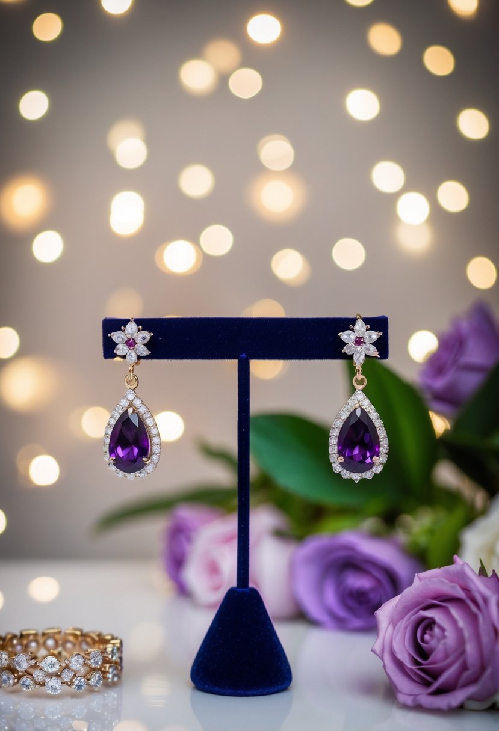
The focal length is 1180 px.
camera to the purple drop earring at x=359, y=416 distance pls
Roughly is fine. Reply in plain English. Along the camera's viewing axis, the purple drop earring at x=359, y=416 is 29 cm out.
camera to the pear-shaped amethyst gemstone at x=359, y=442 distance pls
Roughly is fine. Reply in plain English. Along the camera's viewing axis, the pear-shaped amethyst gemstone at x=359, y=442 is 29 cm out.
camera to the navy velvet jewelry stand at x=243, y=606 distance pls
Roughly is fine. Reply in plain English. Along the camera's viewing axis, the navy velvet jewelry stand at x=243, y=606 is 29 cm out.
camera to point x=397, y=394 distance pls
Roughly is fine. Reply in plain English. Along the camera's viewing axis, point x=397, y=394 is 35 cm out.
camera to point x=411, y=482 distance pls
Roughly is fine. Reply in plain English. Along the camera's viewing axis, point x=411, y=482 is 36 cm out.
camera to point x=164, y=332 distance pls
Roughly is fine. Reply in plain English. Along the camera's viewing axis, point x=164, y=332 is 29 cm out.
